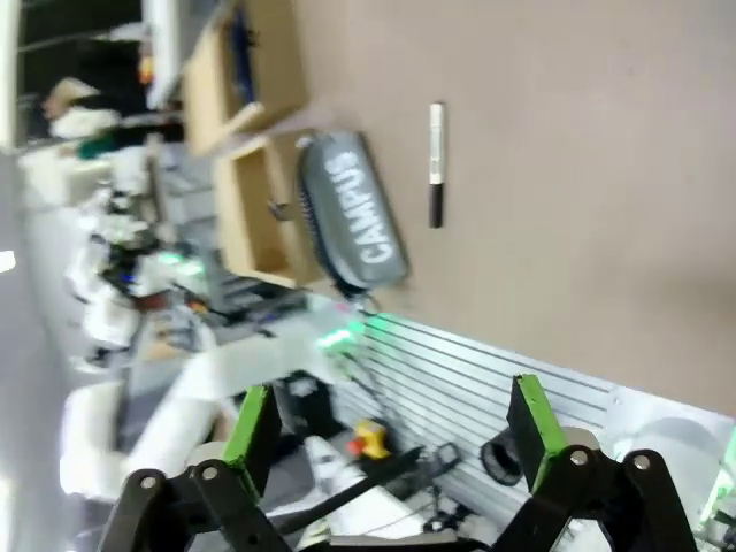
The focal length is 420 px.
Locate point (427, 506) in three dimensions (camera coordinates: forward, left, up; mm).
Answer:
(835, -132, -489)

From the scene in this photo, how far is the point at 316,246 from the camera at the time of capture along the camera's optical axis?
0.520 m

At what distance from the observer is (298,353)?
937 mm

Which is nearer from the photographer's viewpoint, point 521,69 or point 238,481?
point 238,481

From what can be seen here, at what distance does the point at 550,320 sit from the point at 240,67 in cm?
59.3

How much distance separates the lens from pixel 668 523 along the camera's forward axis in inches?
2.60

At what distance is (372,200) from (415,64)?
7.02 inches

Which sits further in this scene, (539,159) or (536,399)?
(539,159)

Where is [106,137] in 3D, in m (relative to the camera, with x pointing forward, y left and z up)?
(4.164, 3.152, 1.786)

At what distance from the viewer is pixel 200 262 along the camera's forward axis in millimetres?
2260

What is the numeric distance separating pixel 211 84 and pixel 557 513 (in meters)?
0.856

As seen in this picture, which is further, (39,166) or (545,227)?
(39,166)

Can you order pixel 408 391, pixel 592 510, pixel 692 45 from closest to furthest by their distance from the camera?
pixel 592 510
pixel 692 45
pixel 408 391

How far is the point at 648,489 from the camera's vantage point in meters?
0.077

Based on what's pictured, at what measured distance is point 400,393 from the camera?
903 mm

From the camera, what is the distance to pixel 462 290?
465 mm

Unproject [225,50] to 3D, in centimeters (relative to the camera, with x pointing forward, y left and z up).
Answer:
(69.9, 27.6, 46.0)

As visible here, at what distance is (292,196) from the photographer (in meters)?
0.615

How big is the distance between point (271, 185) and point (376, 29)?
0.405 meters

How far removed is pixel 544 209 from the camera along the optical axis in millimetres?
350

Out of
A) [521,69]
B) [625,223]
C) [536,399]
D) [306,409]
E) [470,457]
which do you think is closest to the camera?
[536,399]

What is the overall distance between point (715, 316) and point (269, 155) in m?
0.586

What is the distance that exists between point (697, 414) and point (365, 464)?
31.52 inches
